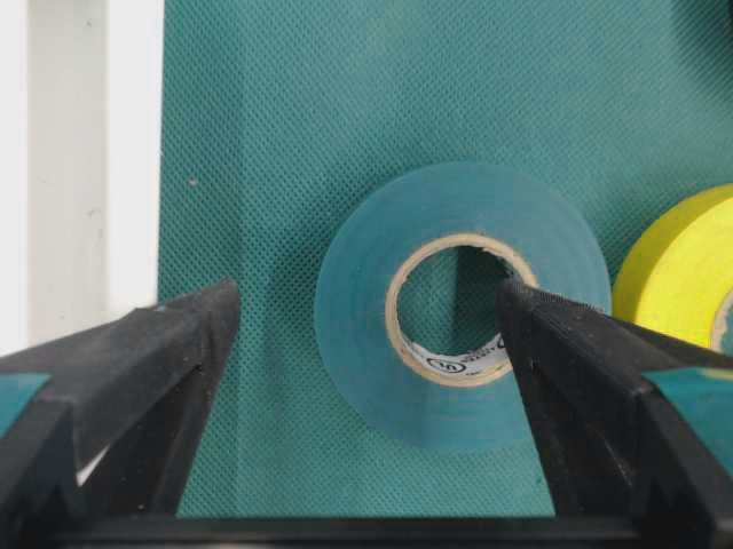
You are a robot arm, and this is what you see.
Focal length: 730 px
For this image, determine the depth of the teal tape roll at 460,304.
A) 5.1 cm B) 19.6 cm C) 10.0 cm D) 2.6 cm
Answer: B)
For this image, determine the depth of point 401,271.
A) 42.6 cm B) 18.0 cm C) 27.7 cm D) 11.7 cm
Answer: B)
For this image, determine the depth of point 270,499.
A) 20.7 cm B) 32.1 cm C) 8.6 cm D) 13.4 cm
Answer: A)
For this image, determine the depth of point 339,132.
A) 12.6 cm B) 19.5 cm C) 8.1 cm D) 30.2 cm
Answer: B)
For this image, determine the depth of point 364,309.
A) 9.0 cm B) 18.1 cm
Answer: B)
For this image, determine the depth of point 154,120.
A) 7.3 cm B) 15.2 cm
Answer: B)
